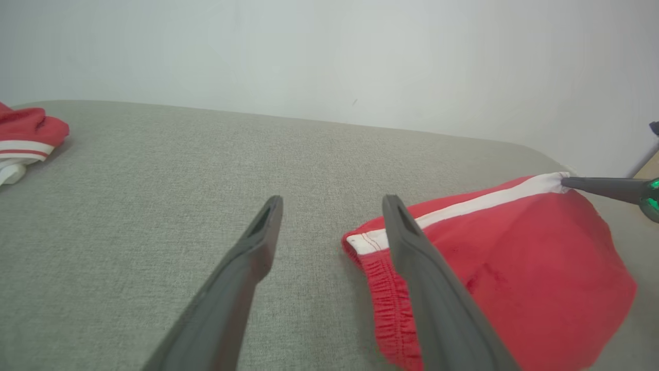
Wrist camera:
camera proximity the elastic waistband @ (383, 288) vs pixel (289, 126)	the elastic waistband @ (383, 288)
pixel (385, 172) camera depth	12.9in
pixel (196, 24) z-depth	18.7in
